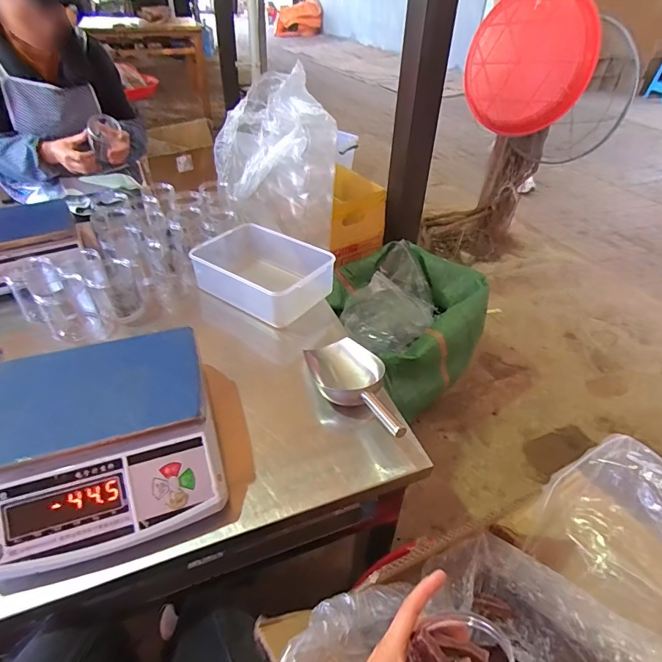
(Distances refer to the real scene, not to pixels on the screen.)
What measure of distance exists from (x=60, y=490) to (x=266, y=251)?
725 millimetres

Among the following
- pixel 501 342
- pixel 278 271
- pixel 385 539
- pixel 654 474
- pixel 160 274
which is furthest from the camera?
pixel 501 342

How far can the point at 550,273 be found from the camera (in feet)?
6.781

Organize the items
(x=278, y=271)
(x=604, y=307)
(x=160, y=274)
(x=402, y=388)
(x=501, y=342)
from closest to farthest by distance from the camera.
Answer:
(x=160, y=274), (x=278, y=271), (x=402, y=388), (x=501, y=342), (x=604, y=307)

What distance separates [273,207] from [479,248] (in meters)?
1.314

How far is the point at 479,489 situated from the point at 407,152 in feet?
3.426

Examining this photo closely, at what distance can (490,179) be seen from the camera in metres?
2.144

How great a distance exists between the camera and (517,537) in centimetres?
62.9

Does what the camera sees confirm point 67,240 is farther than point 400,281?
No

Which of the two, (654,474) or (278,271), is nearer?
(654,474)

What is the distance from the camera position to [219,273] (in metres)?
0.860

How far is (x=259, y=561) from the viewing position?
0.641 m

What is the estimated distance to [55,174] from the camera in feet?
4.037

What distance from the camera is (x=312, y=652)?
1.337ft

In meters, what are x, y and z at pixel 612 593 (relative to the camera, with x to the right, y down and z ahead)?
(0.357, 0.333, 0.535)

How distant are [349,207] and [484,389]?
2.551 ft

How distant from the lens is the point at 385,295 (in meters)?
1.462

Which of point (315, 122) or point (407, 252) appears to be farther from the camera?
point (407, 252)

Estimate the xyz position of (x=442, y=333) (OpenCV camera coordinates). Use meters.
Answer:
(0.302, 0.006, 1.147)

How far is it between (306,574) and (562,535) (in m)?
0.610

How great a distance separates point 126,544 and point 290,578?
1.988 ft

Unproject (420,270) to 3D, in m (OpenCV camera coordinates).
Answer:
(0.291, -0.196, 1.381)

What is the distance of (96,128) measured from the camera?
3.873 feet
